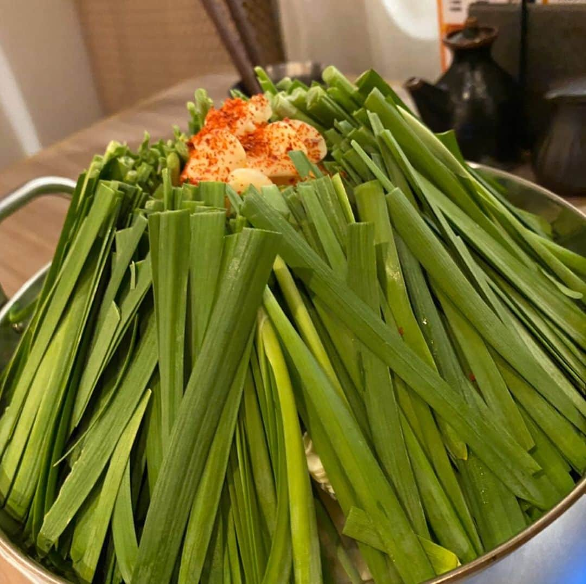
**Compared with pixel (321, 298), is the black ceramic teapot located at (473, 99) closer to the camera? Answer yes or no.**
No.

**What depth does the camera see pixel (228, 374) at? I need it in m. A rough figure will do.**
0.44 meters.

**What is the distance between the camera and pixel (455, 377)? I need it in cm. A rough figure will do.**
45 centimeters.

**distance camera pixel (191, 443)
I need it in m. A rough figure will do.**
0.43 meters.

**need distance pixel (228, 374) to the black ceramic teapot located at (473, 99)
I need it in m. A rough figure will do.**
0.34 meters.

